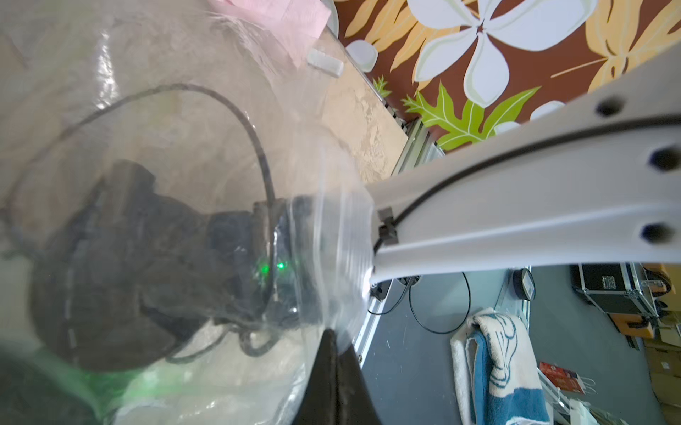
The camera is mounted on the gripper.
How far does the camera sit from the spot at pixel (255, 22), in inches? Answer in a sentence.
The depth of the spot at pixel (255, 22) is 13.5 in.
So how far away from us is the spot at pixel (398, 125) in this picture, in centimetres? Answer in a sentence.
The spot at pixel (398, 125) lies at roughly 53.2 cm from the camera.
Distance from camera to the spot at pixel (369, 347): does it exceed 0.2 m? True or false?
True.
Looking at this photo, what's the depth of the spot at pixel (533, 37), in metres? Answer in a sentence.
The estimated depth of the spot at pixel (533, 37) from the camera is 0.385 m.
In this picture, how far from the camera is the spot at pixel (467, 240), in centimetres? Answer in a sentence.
The spot at pixel (467, 240) is at a depth of 9.6 cm.
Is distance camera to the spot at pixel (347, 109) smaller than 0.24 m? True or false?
False.
